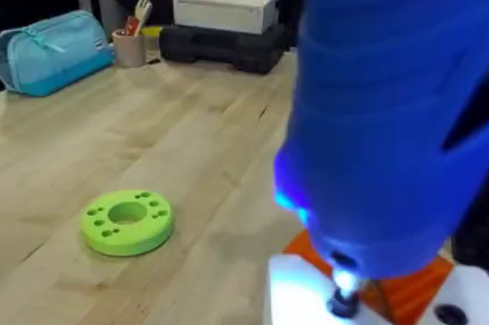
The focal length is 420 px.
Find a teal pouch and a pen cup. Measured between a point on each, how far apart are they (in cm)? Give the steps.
Teal pouch: pixel (51, 53), depth ~ 68.9 cm
Pen cup: pixel (128, 45), depth ~ 80.2 cm
Gap across the image ~ 10.9 cm
Depth gap = 80.2 - 68.9 = 11.3 cm
Total distance = sqrt(gap across the image**2 + depth gap**2) = sqrt(10.9**2 + 11.3**2) = 15.7 cm
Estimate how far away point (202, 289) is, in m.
0.370
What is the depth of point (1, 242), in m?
0.408
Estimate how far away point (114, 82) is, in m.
0.758
